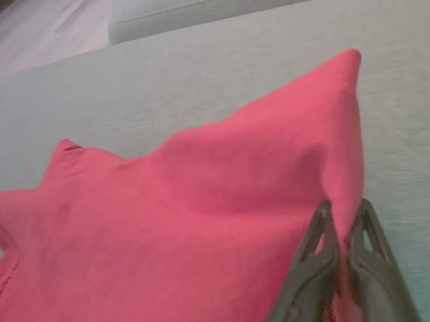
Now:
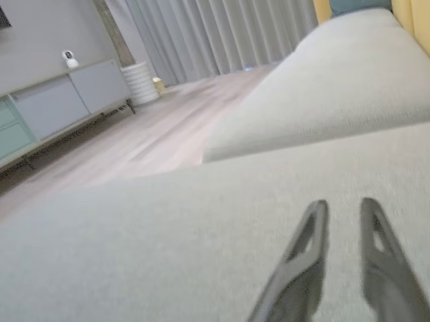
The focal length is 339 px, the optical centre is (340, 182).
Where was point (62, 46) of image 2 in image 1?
out of view
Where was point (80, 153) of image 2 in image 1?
out of view
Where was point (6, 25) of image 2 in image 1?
out of view
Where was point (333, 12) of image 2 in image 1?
out of view
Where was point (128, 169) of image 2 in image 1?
[55, 42]
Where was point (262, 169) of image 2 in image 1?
[149, 65]
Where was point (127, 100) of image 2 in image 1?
out of view
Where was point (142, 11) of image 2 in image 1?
out of view
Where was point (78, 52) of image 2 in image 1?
out of view
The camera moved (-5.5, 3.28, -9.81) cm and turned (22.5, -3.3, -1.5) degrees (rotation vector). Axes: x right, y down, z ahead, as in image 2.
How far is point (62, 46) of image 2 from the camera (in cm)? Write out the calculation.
Match in image 1: out of view, so can't triangulate
Depth ≈ 257.0 cm
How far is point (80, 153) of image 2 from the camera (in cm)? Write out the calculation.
Match in image 1: out of view, so can't triangulate
Depth ≈ 226.6 cm
